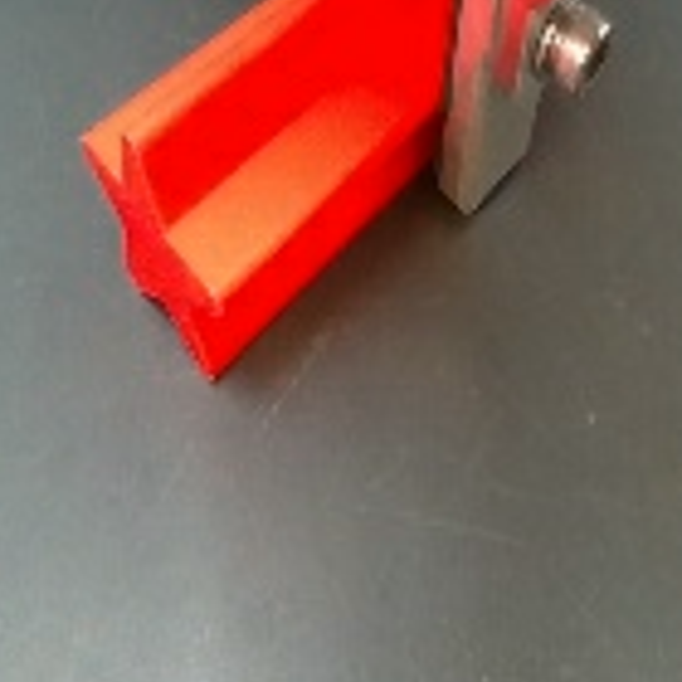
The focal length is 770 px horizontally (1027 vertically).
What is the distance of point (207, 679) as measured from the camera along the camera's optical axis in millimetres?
104

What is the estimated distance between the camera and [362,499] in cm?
11.5

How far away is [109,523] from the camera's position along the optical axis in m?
0.114

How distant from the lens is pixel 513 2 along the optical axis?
0.105m

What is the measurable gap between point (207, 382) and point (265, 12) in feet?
0.149

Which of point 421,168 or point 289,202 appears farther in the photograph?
point 421,168

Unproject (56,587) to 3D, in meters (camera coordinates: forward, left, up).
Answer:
(0.109, 0.040, -0.025)

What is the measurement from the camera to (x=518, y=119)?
131 mm

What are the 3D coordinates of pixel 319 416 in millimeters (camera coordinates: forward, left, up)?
(121, 3, -9)

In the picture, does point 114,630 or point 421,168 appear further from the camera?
point 421,168

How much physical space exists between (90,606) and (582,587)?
0.068 metres

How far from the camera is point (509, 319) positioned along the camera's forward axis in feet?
0.423

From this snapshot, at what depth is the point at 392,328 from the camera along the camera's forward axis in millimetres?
128

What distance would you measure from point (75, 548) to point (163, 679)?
0.020 m

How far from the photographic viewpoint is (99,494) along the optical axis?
0.379 feet

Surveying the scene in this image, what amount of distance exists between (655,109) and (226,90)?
0.091 meters

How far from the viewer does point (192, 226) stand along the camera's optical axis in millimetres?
112

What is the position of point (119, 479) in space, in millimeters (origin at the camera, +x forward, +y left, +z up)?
(117, 33, -15)

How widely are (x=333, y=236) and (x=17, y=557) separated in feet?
0.194

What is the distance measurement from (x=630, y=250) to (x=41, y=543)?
0.103m
